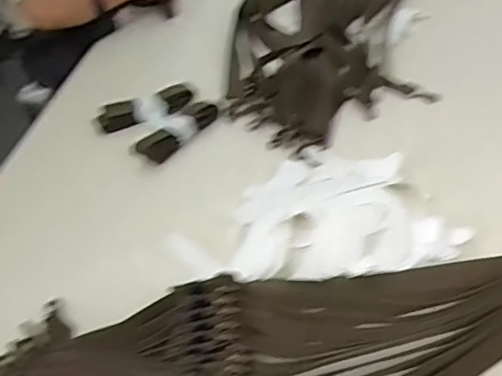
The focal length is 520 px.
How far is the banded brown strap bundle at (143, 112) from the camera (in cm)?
101.8
